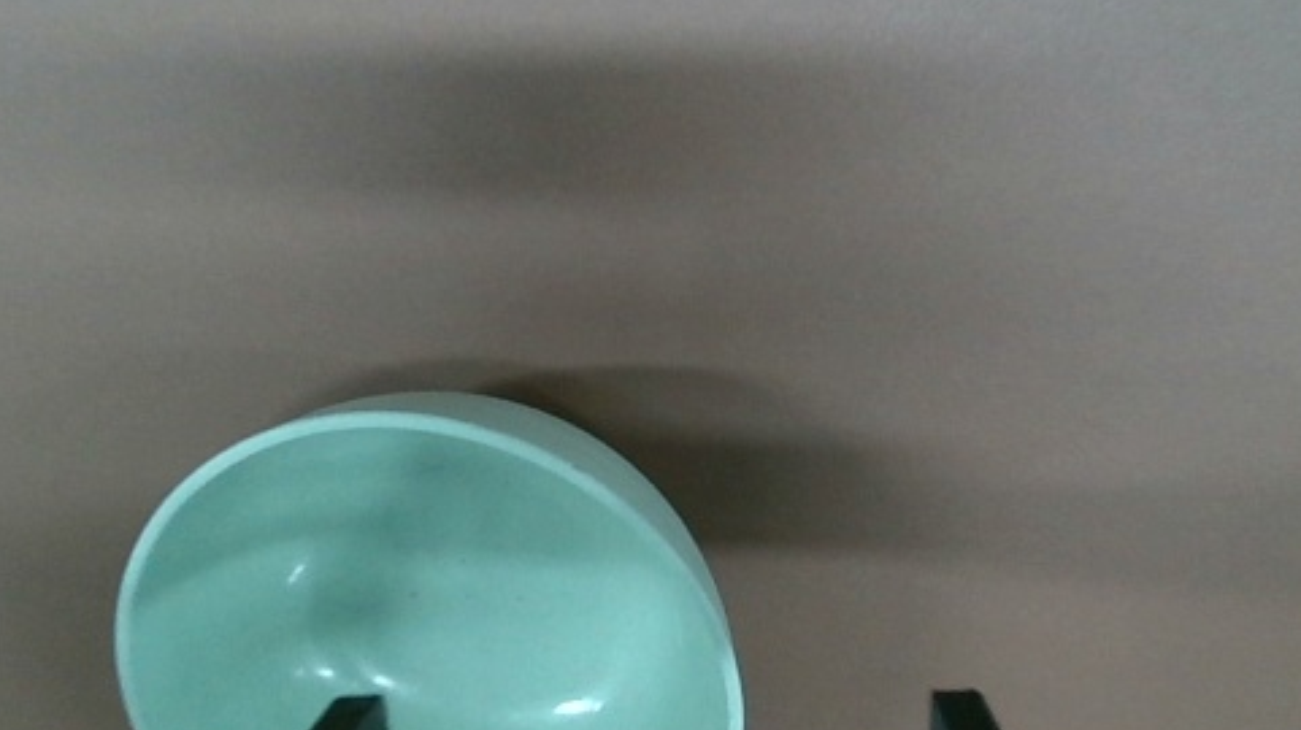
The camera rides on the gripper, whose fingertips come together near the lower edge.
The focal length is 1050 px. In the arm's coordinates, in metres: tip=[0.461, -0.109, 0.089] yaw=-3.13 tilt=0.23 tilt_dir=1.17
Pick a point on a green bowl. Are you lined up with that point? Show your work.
Green bowl: at (450, 555)
Going straight down, the gripper lands at: (698, 556)
Error right in the picture ≈ -0.068 m
Error up in the picture ≈ -0.027 m
Picture right, in the arm's axes = (cos(yaw), sin(yaw)) = (cos(-3.13), sin(-3.13)) = (-1.000, -0.012)
Picture up, in the arm's axes = (-sin(yaw), cos(yaw)) = (0.012, -1.000)
Move = error right × picture right + error up × picture up = -0.068 × (-1.000, -0.012) + (-0.027) × (0.012, -1.000) = (0.068, 0.028) m
Goal = tip + move = (0.461, -0.109) + (0.068, 0.028) = (0.529, -0.081) m
Distance to move = √(0.068² + 0.028²) = 0.074 m
Lined up (within 0.02 m)? 0.074 ≥ 0.02, so no
